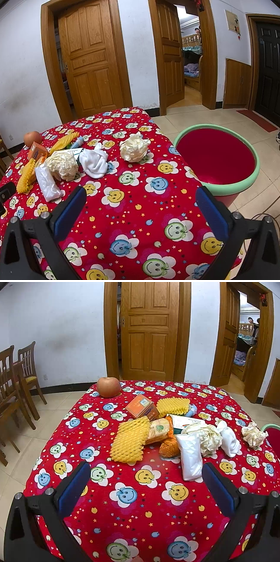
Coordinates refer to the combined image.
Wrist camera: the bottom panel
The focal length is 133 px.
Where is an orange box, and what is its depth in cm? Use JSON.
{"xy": [142, 407], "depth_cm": 24.8}
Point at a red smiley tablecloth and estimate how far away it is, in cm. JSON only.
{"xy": [140, 499], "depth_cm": 16.1}
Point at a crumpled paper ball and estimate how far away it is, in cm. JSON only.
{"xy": [210, 438], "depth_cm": 19.7}
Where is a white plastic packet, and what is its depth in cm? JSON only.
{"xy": [189, 455], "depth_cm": 17.5}
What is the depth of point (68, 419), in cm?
29.4
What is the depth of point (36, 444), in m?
0.940
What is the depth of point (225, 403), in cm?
39.3
